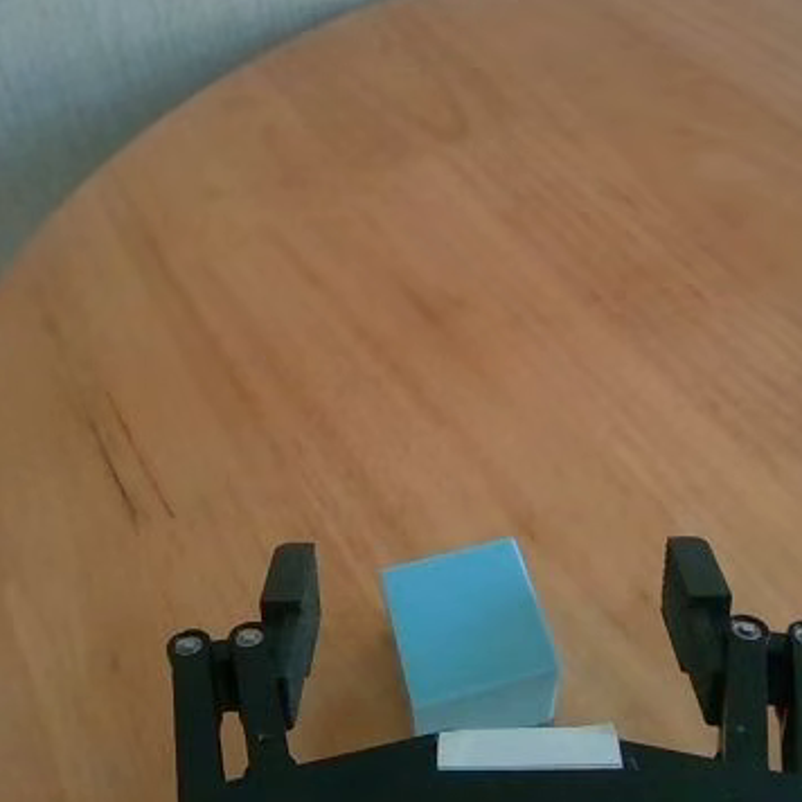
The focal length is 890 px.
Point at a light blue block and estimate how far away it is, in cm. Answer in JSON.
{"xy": [474, 636], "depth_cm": 17.5}
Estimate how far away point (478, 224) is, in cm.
30.4
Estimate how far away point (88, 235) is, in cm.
30.7
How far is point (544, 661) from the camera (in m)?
0.171
